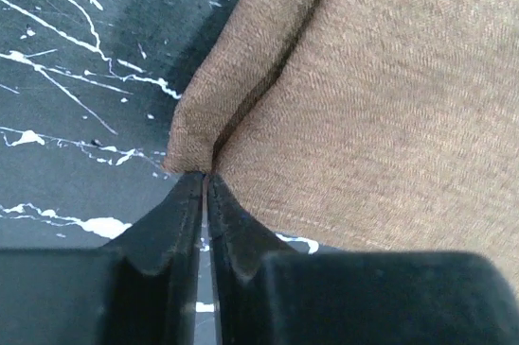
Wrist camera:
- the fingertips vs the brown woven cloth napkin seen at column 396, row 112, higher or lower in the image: lower
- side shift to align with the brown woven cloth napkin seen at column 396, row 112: right: 71 mm
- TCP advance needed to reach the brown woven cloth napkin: 19 mm
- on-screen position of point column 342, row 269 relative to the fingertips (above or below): below
